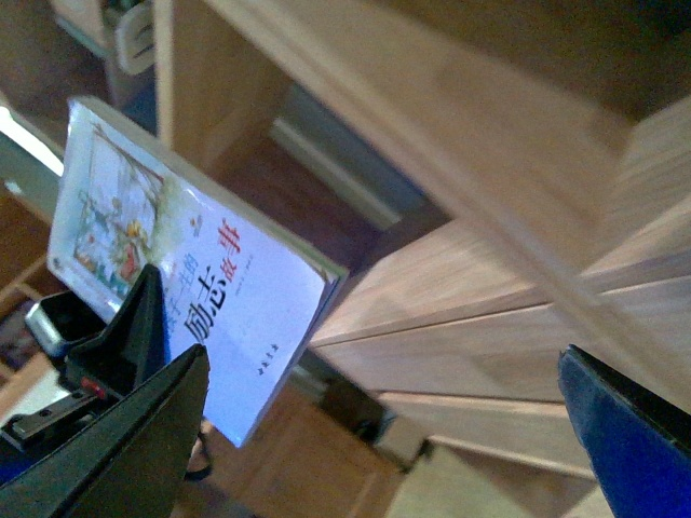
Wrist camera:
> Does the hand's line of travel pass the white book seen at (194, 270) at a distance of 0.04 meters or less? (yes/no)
no
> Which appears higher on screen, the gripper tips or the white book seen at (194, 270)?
the white book seen at (194, 270)
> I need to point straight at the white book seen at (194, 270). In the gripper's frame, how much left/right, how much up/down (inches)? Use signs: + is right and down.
-3.5, 1.9
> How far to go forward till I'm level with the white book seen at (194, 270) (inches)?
4.7
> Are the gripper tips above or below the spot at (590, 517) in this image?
above
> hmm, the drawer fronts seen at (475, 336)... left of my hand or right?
right
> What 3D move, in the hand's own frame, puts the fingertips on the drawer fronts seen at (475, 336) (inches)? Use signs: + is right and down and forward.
4.7, 8.0, 10.0
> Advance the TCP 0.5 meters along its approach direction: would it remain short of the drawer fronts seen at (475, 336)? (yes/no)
no
